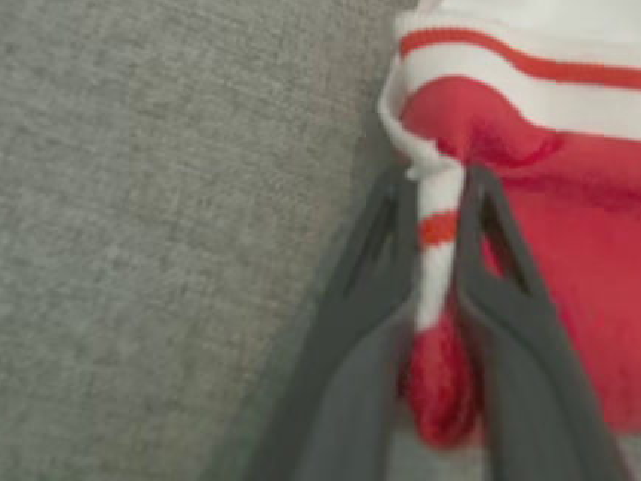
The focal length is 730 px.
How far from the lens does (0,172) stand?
0.099 meters

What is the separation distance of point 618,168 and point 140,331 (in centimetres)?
7.6

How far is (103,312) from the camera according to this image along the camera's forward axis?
0.099 meters

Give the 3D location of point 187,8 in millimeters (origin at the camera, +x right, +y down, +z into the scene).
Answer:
(-21, -37, 114)

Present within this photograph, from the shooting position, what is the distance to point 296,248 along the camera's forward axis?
0.110m

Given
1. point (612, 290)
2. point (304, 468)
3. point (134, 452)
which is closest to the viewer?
point (304, 468)

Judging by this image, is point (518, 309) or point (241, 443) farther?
point (241, 443)

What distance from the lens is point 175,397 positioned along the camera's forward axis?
0.326 ft

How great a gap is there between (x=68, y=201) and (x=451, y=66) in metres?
0.056

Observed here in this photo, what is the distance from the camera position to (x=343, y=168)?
116 mm

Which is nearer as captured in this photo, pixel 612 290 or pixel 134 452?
pixel 134 452

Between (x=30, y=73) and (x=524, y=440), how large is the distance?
81 millimetres

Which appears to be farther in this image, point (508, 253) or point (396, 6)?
point (396, 6)

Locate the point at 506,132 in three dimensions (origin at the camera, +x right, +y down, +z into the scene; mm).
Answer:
(28, -16, 103)

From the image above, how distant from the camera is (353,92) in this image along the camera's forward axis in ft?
0.395

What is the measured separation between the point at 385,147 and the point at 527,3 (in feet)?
0.111

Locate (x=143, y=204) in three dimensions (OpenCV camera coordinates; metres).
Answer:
(-0.024, -0.005, 0.104)

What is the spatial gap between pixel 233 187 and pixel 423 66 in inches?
1.31

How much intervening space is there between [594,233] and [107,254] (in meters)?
0.078

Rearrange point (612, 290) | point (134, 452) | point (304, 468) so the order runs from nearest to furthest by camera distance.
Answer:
point (304, 468), point (134, 452), point (612, 290)

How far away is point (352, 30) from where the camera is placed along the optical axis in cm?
12.4

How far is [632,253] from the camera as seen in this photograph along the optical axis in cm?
12.2

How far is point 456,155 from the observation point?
99mm
